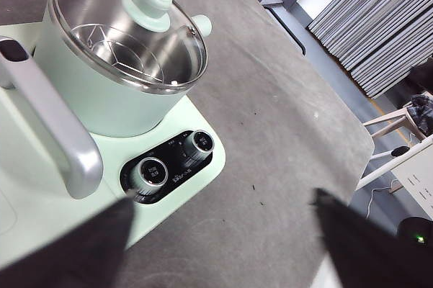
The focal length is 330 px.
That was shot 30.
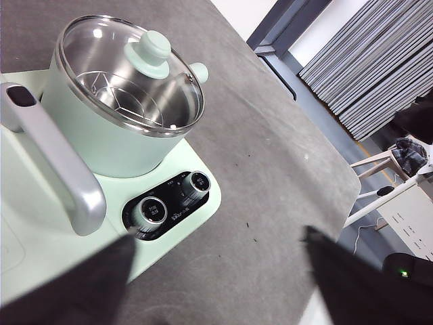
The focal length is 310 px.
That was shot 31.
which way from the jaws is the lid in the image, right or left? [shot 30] Left.
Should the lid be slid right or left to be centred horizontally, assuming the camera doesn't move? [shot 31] Right.
